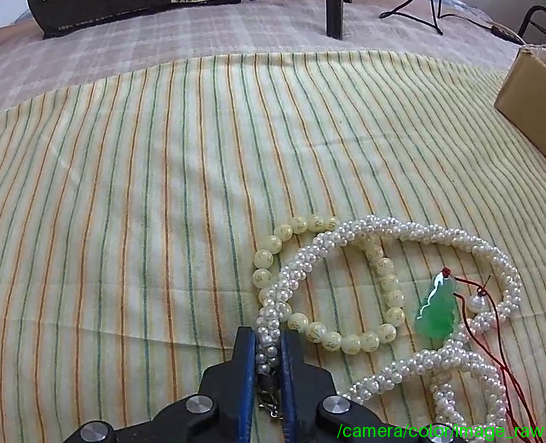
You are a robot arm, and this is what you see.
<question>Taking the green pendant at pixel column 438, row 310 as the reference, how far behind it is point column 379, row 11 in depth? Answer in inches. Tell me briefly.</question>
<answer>That's about 8.8 in.</answer>
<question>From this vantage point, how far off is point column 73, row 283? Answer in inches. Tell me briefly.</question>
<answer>Looks like 4.6 in.</answer>
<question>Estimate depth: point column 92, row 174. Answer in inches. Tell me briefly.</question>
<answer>5.9 in from the camera.</answer>
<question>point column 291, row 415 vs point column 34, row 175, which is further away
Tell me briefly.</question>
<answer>Looks like point column 34, row 175.</answer>
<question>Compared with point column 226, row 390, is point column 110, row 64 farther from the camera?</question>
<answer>Yes.</answer>
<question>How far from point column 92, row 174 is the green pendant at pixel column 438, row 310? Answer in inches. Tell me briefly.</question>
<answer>Just about 6.7 in.</answer>
